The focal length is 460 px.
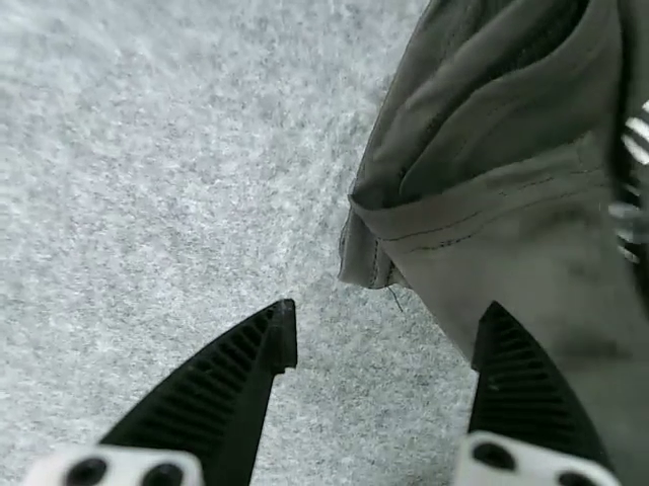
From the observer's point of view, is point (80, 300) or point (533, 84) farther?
point (80, 300)

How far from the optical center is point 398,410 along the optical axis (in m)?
0.231

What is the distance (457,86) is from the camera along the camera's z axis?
0.414 ft

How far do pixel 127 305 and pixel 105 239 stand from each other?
0.033 meters

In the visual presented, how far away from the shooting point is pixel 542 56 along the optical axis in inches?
4.84

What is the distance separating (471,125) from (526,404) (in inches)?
3.11

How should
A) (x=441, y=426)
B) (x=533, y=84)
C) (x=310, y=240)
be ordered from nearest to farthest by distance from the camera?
(x=533, y=84)
(x=310, y=240)
(x=441, y=426)

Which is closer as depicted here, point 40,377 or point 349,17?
point 349,17

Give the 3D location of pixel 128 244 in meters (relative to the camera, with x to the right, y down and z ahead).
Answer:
(-0.070, 0.003, 0.177)

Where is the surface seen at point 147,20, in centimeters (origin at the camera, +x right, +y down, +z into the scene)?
(-4.9, -6.4, 13.8)

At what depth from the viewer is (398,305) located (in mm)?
195

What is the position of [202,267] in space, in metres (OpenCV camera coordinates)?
(-0.044, 0.012, 0.184)

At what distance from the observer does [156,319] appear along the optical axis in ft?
0.649

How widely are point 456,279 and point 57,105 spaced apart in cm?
14.2

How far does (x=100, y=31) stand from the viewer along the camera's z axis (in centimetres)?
13.9

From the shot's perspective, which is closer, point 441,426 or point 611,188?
point 611,188

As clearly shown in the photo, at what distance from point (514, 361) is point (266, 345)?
0.057 m

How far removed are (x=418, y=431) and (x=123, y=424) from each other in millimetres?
192

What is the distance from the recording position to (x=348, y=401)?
8.94 inches

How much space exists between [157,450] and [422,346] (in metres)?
0.151

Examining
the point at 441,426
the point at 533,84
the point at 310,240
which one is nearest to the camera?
the point at 533,84

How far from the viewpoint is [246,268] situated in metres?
0.185

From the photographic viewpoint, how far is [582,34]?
0.117 m
